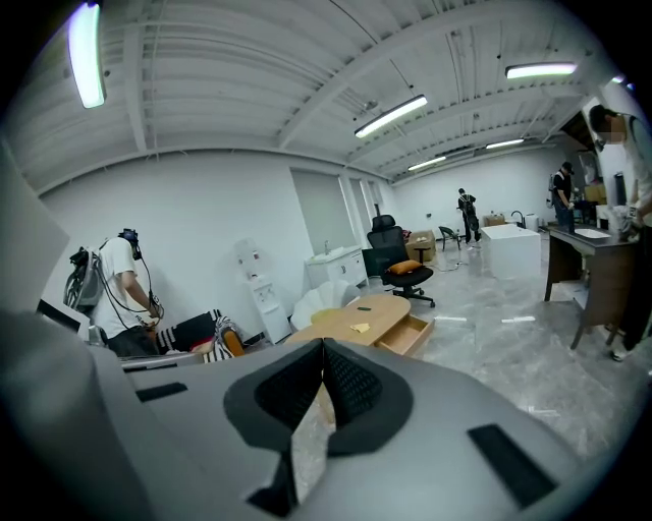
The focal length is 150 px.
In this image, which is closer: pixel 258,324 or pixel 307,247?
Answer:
pixel 258,324
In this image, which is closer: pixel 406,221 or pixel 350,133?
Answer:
pixel 350,133
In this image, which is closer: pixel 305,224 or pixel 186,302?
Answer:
pixel 186,302
